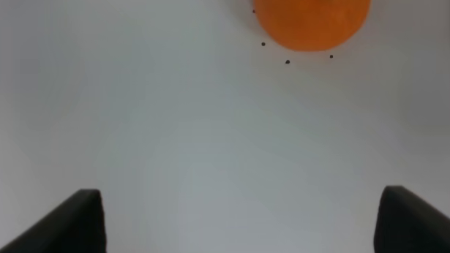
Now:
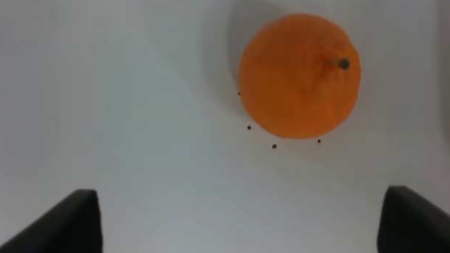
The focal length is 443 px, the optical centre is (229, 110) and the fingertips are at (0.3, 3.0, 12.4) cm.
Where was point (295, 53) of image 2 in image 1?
out of view
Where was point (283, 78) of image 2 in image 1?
out of view
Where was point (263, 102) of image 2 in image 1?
[277, 12]
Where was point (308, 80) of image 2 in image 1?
out of view
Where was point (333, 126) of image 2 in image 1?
[345, 38]
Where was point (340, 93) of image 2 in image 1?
out of view
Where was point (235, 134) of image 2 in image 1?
[250, 51]
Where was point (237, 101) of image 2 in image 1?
[252, 18]
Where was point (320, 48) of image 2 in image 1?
out of view
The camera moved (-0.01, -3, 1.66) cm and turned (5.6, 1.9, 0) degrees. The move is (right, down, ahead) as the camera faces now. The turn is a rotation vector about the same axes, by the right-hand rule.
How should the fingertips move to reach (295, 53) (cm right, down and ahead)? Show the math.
In image 1: out of view, so can't triangulate
Estimated depth ≈ 25.9 cm
Right of the camera = (x - centre x) * depth / focal length = (295 - 229) * 25.9 / 443 = 3.9 cm
Down from the camera = (y - centre y) * depth / focal length = (53 - 110) * 25.9 / 443 = -3.3 cm
From the fingertips = (right, down, depth) - fingertips = (3.9, -3.3, 25.9) - (0.3, 3.0, 12.4) = (3.6, -6.3, 13.5) cm
Between the fingers? no
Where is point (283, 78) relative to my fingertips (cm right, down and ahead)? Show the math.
In image 1: out of view, so can't triangulate
Estimated depth ≈ 26.2 cm
Right of the camera = (x - centre x) * depth / focal length = (283 - 229) * 26.2 / 443 = 3.2 cm
Down from the camera = (y - centre y) * depth / focal length = (78 - 110) * 26.2 / 443 = -1.9 cm
From the fingertips = (right, down, depth) - fingertips = (3.2, -1.9, 26.2) - (0.3, 3.0, 12.4) = (2.9, -4.9, 13.8) cm
Between the fingers? no
